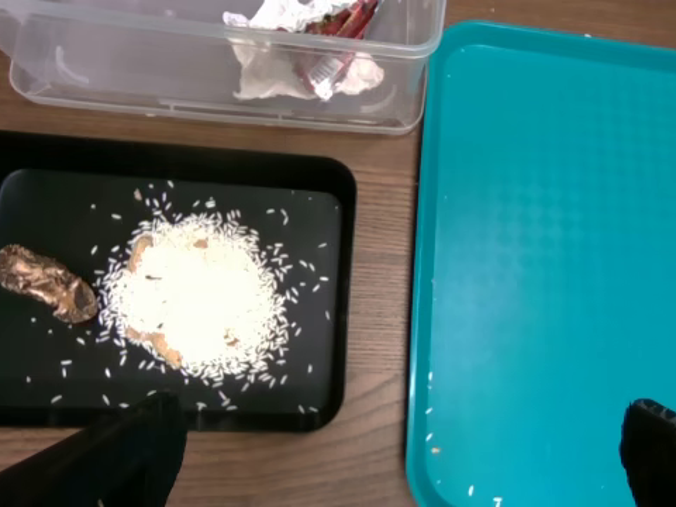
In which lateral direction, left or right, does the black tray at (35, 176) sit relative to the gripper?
left
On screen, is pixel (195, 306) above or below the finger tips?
above
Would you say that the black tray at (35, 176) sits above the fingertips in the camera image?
yes
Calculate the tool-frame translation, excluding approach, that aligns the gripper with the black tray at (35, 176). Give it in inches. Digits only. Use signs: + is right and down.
[-10.7, 0.9]
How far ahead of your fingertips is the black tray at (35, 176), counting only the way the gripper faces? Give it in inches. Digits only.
9.9
